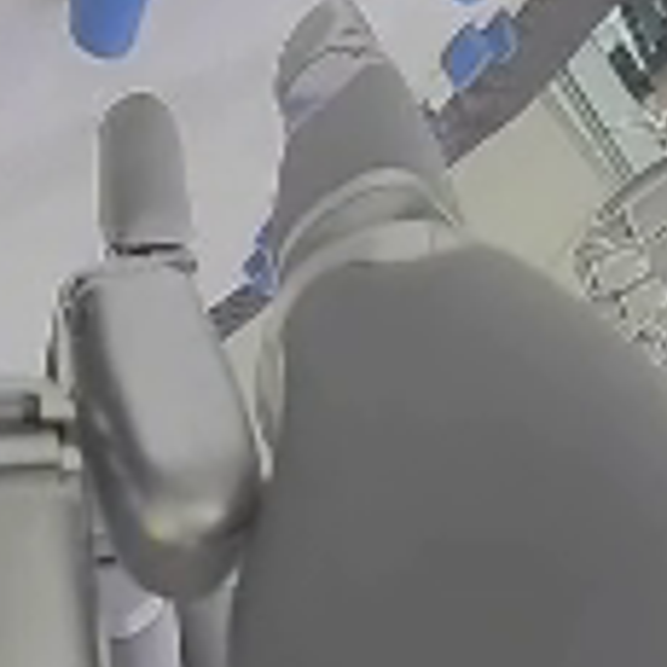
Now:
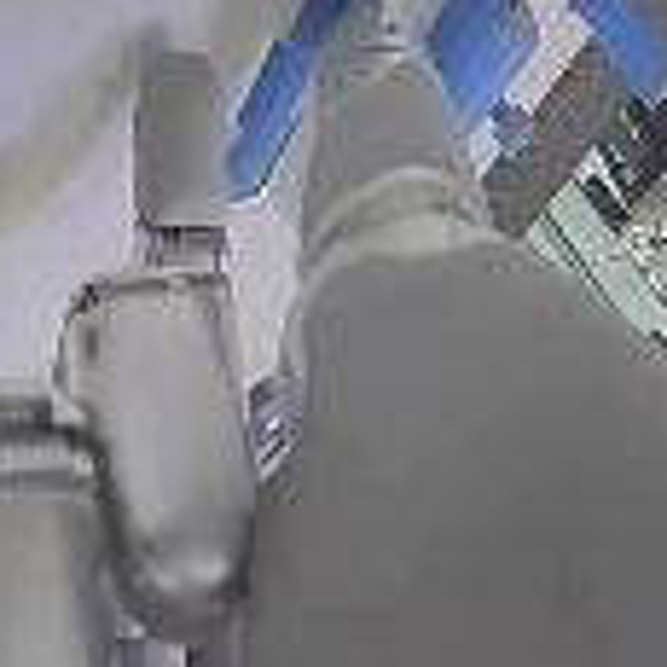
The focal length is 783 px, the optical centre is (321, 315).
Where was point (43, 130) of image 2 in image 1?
out of view
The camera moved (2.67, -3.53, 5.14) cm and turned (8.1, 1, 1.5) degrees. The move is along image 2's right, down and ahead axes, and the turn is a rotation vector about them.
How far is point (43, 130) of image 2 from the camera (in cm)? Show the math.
Same point in image 1: out of view, so can't triangulate
Estimated depth ≈ 11.6 cm
